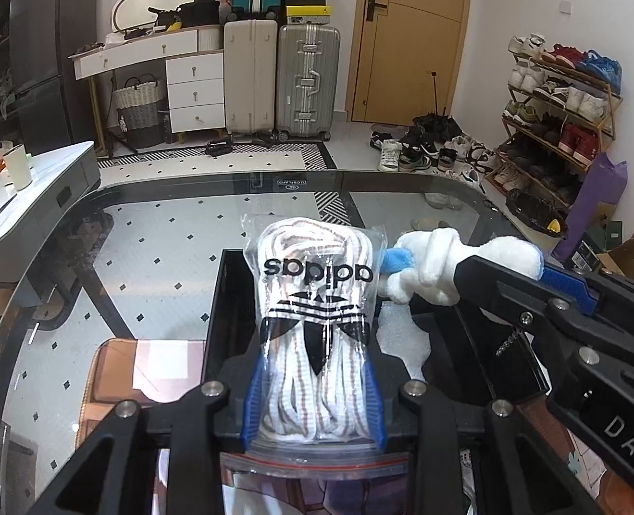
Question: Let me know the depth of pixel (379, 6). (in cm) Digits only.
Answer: 150.1

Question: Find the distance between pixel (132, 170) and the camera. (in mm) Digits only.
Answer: 1347

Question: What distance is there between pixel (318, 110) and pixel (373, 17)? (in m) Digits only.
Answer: 0.939

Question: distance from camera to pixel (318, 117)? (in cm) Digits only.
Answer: 161.4

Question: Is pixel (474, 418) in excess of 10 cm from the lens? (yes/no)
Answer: no

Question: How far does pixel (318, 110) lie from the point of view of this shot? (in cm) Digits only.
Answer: 157.7

